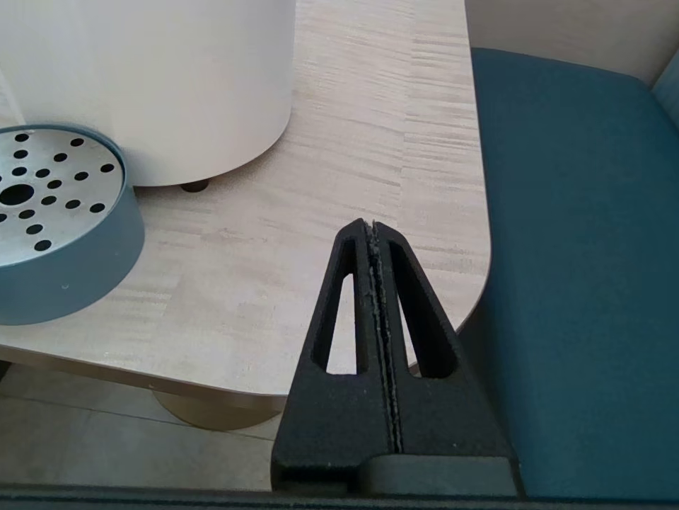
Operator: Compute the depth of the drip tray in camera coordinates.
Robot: 219mm
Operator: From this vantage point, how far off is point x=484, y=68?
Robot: 979mm
